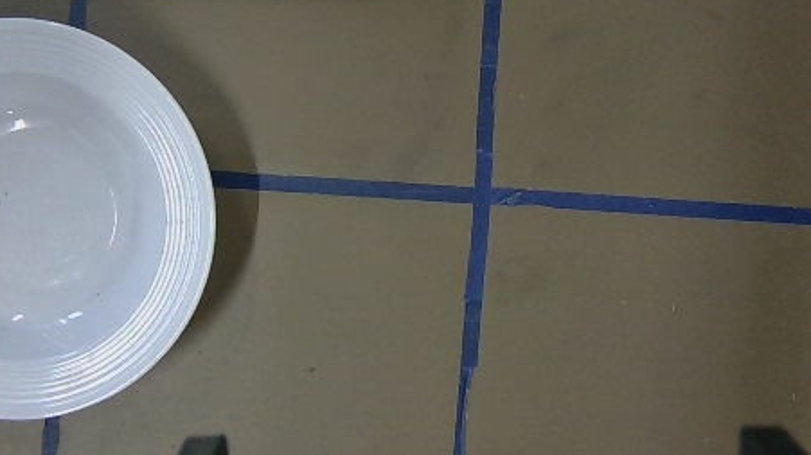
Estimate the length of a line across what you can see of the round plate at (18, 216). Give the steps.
Real size ≈ 22.7 cm
Opposite edges: (26, 18), (26, 419)
Size in pixels = 419 - 18 = 401 px
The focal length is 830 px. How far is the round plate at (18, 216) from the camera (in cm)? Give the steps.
Distance = focal length · real size / size in pixels = 830 · 22.7 / 401 = 47.0 cm
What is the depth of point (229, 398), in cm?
49.9
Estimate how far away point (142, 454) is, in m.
0.499
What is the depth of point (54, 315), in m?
0.490
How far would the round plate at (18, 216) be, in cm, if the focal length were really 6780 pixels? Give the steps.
Distance = focal length · real size / size in pixels = 6780 · 22.7 / 401 = 383.8 cm
